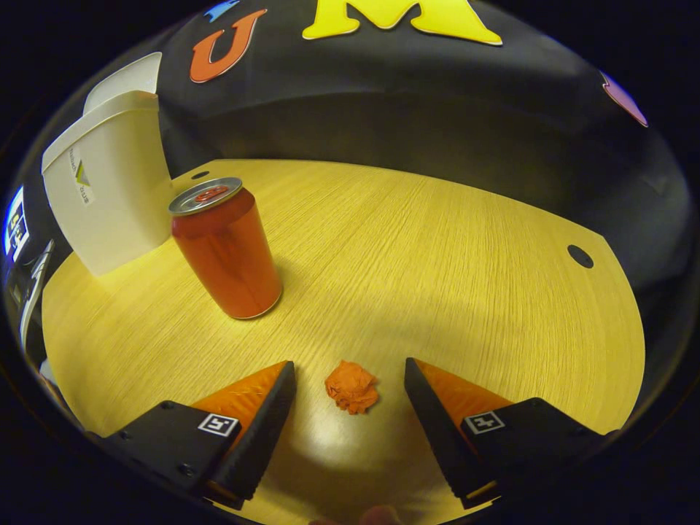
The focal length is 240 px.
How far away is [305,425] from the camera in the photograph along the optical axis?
4.29 inches

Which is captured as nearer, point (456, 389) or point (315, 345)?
point (456, 389)

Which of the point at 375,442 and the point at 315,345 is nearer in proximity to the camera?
the point at 375,442

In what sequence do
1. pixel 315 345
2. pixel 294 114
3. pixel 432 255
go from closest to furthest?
1. pixel 315 345
2. pixel 432 255
3. pixel 294 114

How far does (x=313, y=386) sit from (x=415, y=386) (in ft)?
0.213

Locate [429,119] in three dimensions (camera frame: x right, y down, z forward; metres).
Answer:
(0.131, -0.267, 0.301)

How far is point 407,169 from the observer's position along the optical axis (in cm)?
40.1

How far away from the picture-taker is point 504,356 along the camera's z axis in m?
0.137

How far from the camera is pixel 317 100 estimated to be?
13.20 inches

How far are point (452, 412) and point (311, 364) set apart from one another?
0.099 m

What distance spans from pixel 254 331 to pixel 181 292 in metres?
0.104

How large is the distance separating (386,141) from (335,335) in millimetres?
381

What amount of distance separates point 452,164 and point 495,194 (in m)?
0.101

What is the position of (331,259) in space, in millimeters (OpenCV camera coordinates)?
(-18, -3, 223)

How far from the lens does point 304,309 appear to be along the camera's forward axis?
0.179m

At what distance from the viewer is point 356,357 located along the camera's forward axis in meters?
0.147

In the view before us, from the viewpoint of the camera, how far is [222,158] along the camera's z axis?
1.808 feet

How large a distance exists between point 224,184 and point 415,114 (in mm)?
338

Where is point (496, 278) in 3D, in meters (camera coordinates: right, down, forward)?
(0.145, 0.017, 0.199)

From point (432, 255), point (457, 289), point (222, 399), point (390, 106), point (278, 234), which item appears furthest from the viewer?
point (390, 106)

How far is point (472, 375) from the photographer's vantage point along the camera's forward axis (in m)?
0.130

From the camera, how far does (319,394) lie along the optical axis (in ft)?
0.415
